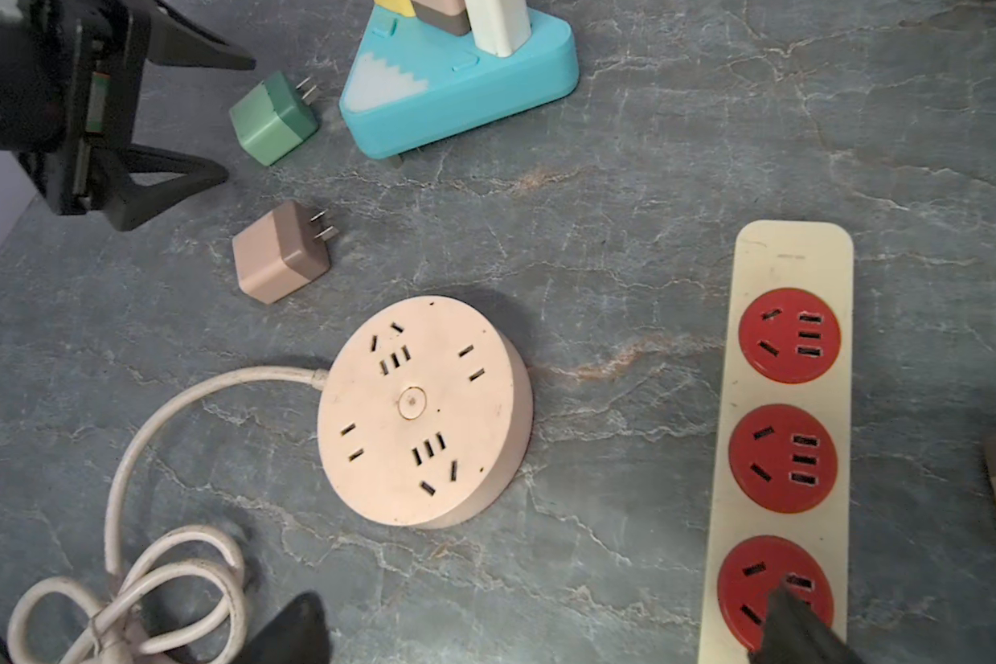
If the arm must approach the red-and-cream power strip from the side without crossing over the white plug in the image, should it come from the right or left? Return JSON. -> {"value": "right"}
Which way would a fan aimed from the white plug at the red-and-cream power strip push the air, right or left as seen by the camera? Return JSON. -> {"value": "right"}
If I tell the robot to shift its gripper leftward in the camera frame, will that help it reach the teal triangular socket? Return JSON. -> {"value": "yes"}
